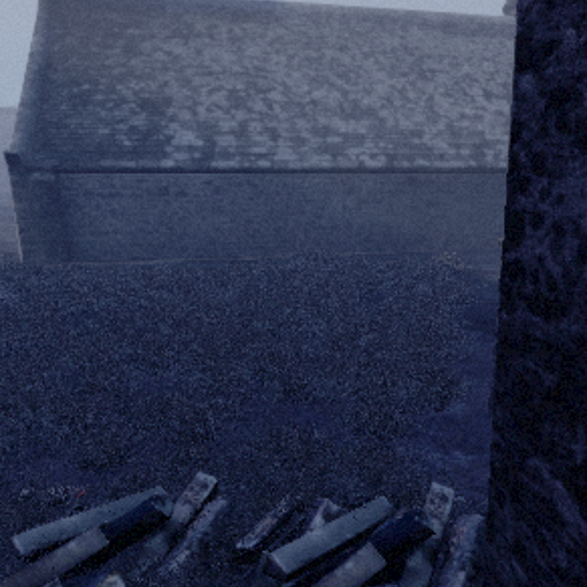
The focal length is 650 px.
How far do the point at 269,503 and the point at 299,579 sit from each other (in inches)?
38.1

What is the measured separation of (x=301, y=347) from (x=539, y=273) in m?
6.94

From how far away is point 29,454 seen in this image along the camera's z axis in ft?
24.3

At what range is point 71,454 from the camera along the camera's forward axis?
6.86 m

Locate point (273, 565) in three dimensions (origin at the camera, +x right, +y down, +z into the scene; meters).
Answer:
(-0.13, 1.85, 4.25)

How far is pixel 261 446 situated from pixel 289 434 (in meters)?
0.62

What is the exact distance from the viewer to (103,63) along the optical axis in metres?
24.5

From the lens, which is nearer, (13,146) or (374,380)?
(374,380)

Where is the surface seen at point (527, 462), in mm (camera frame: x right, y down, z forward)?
(1344, 973, 3463)

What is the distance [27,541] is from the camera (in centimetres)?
477

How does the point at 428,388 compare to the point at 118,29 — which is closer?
the point at 428,388

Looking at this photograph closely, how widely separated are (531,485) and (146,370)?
283 inches

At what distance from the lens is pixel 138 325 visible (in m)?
11.8

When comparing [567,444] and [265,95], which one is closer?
[567,444]

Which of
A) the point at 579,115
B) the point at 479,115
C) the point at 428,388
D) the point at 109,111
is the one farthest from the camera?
the point at 479,115

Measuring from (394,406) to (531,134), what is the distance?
5145 mm

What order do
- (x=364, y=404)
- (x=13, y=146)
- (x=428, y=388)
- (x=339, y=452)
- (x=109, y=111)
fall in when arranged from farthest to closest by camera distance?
1. (x=109, y=111)
2. (x=13, y=146)
3. (x=428, y=388)
4. (x=364, y=404)
5. (x=339, y=452)

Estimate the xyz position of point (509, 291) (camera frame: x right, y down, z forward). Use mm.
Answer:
(1270, -5, 3655)

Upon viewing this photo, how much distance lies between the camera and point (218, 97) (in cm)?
2394

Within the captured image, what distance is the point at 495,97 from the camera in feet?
83.4

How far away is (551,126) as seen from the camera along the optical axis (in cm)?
315

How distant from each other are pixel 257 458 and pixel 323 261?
41.3 ft

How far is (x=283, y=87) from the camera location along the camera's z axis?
24550 mm
